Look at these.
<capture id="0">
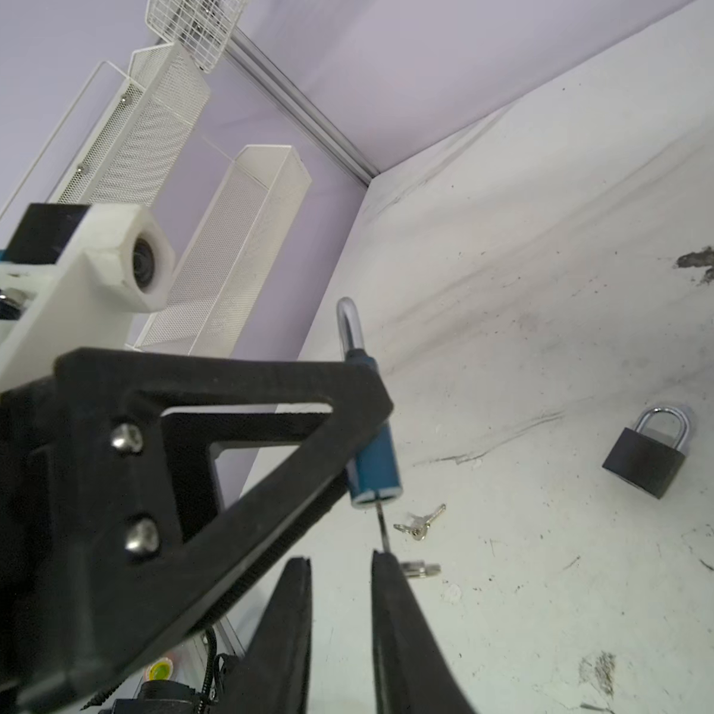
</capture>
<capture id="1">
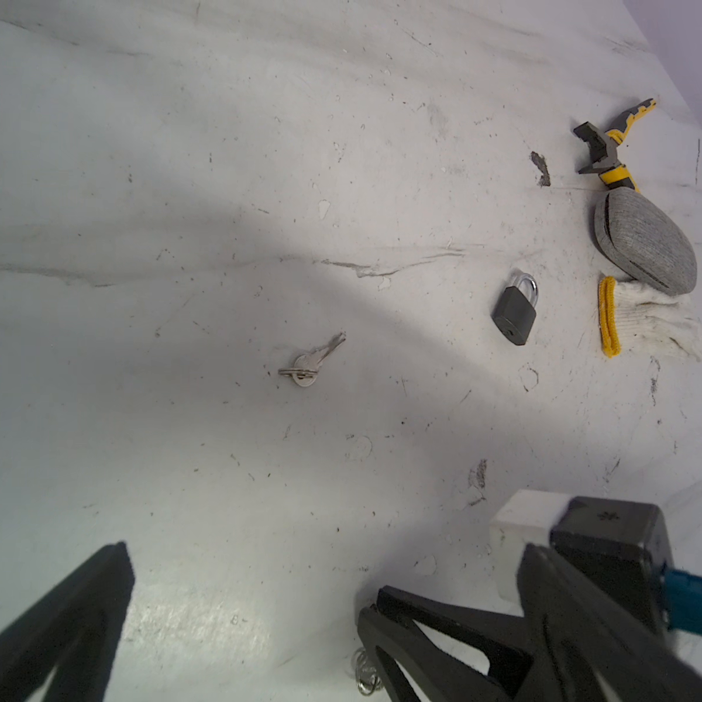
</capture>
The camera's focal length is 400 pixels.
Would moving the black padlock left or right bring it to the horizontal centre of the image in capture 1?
left

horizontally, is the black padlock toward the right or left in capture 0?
right

